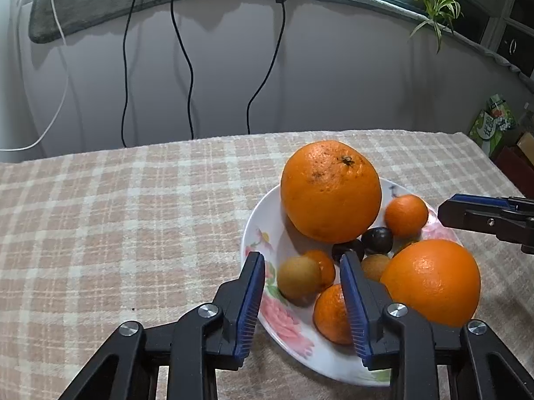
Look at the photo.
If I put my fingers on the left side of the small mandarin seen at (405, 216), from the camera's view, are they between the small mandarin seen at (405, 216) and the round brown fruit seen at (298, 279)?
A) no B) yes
B

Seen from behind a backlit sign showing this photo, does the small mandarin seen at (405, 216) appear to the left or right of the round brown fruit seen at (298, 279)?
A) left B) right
A

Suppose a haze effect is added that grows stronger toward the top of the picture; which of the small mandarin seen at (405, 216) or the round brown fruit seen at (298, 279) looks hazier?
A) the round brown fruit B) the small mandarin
B

